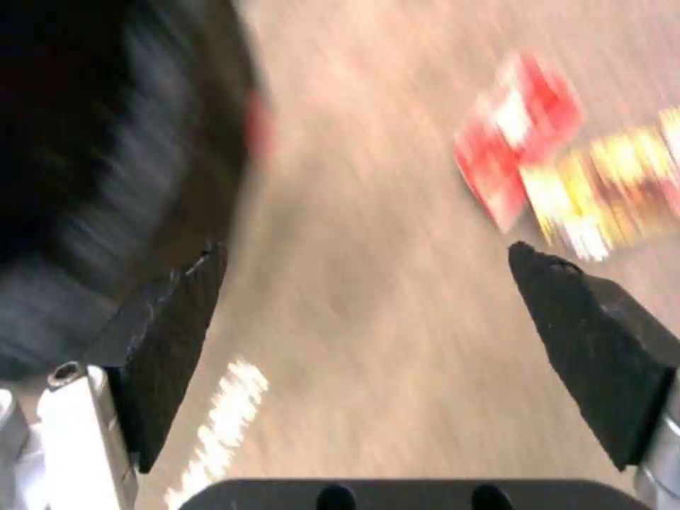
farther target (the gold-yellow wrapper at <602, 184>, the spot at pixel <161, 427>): The gold-yellow wrapper at <602, 184>.
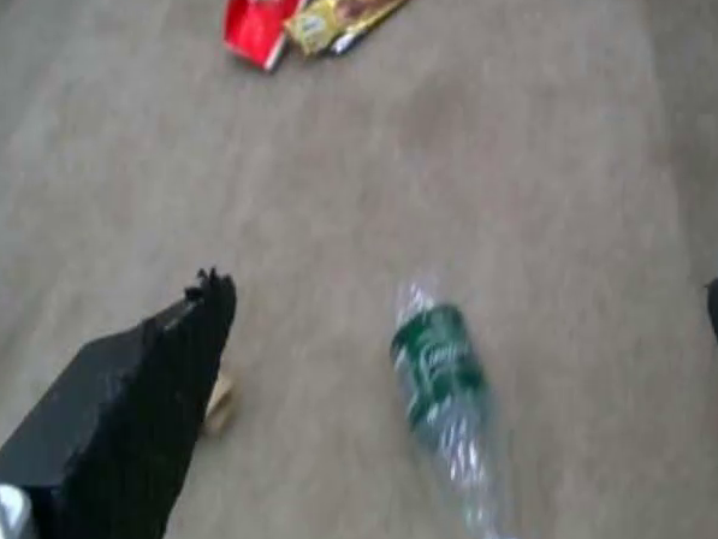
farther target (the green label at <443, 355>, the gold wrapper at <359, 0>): The gold wrapper.
